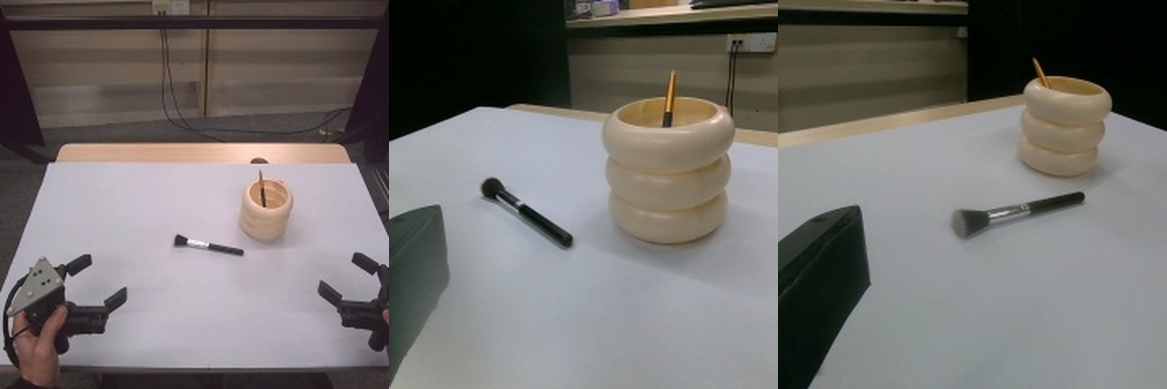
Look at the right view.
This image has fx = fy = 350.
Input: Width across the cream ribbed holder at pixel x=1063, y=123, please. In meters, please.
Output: 0.093 m.
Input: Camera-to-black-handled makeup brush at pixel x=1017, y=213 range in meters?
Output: 0.332 m.
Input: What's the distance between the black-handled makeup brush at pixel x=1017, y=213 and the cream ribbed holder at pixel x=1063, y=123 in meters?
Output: 0.122 m.
